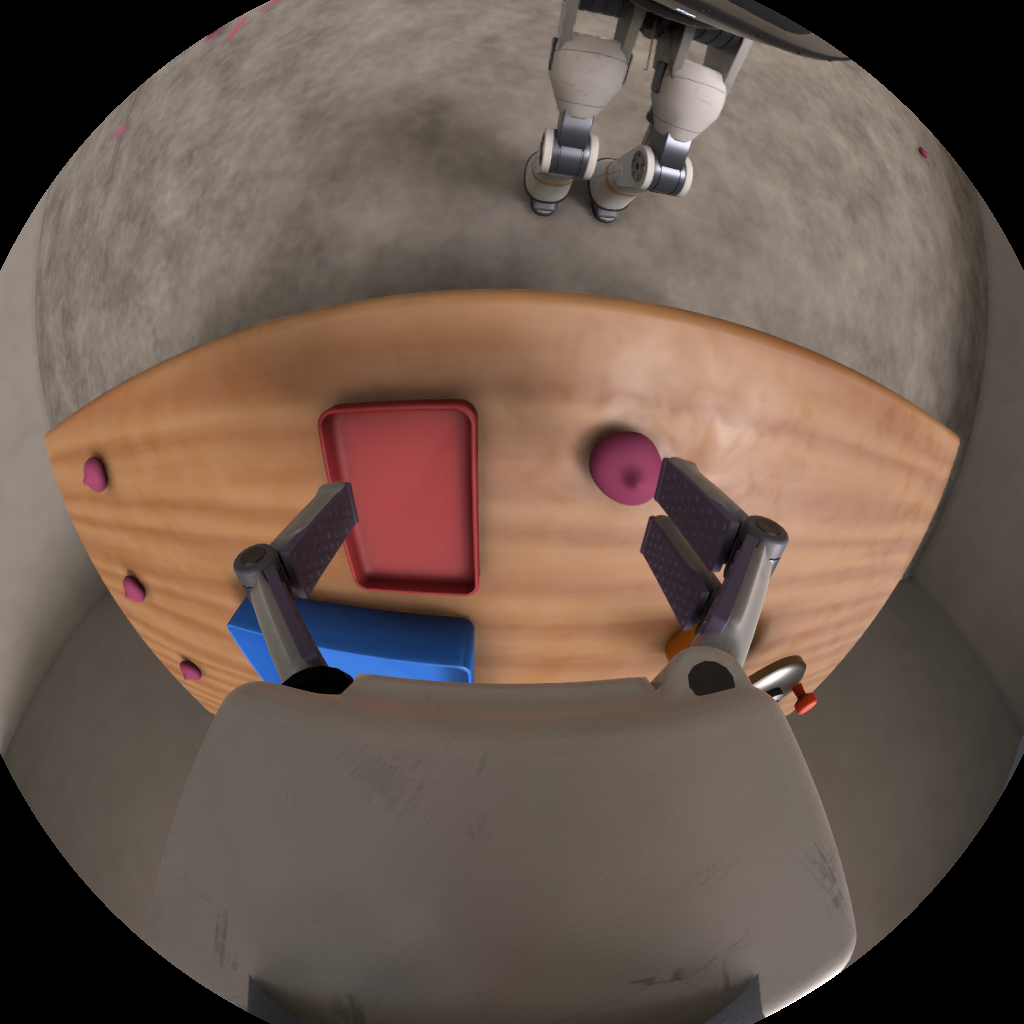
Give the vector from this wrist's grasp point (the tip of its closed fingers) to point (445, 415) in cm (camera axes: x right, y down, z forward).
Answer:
(-3.3, -5.0, 4.9)

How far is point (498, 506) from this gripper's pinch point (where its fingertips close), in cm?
8.2

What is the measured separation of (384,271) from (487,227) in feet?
1.01

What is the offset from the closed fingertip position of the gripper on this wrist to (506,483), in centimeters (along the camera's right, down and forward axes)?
(0.0, -1.4, 7.4)

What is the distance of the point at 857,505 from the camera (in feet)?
0.72

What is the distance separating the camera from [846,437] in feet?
0.60

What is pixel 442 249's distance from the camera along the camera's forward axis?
0.72 m

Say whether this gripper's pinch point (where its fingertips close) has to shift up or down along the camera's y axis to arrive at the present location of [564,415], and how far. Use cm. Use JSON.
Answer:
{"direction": "up", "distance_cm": 5.0}

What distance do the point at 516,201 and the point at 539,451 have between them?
92.0 centimetres

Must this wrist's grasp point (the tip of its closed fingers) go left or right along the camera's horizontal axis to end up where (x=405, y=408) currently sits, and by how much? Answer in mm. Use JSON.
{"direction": "left", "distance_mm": 51}

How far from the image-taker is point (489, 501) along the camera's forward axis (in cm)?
21.0

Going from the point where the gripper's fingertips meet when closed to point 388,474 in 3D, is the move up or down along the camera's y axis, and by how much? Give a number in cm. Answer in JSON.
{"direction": "up", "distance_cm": 1.9}

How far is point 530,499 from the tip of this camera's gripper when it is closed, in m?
0.08

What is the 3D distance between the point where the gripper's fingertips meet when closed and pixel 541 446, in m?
0.07

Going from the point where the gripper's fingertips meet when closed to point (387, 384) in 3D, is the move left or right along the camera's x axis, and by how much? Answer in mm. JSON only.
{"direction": "left", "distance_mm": 65}

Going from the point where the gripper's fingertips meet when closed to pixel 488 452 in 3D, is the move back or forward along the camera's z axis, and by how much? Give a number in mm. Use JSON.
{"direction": "forward", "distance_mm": 63}

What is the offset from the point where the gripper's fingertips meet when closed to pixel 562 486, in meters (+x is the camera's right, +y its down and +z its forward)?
(0.034, -0.012, 0.076)

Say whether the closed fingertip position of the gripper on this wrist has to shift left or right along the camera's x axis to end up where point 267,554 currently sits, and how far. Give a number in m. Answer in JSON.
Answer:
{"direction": "left", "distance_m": 0.067}

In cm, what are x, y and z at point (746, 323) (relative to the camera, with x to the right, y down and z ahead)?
(75.8, -60.9, 80.1)

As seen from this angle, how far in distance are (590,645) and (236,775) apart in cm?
30.1
